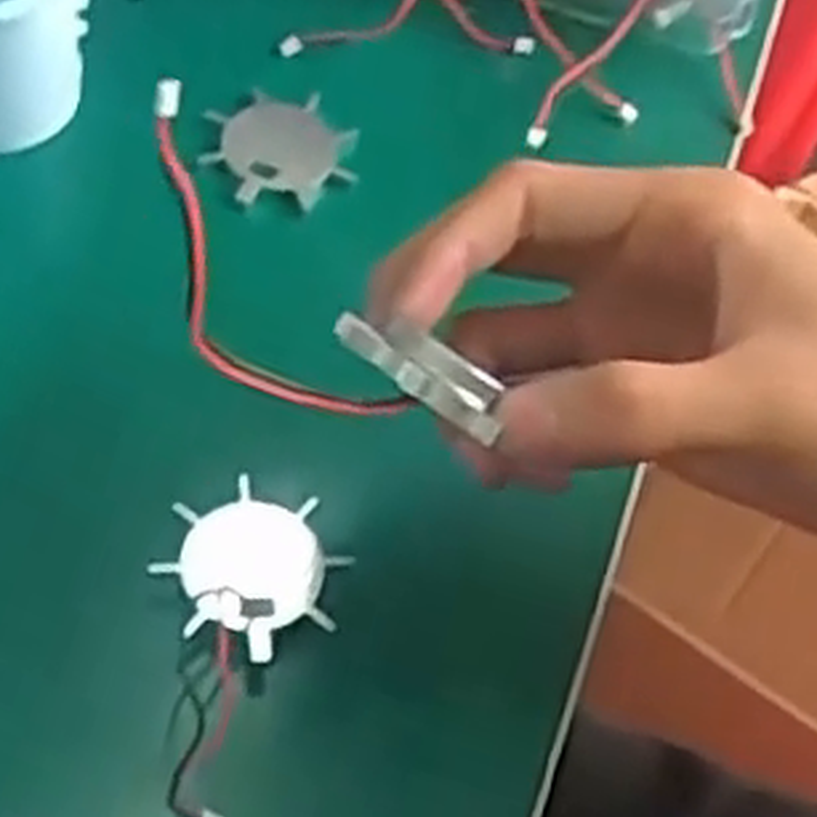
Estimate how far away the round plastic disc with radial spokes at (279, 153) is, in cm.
42.3
